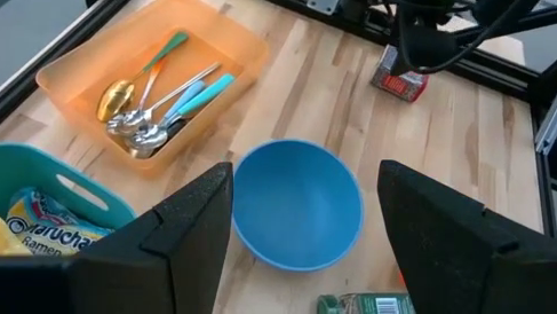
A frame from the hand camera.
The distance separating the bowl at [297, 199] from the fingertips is 36.8 centimetres.
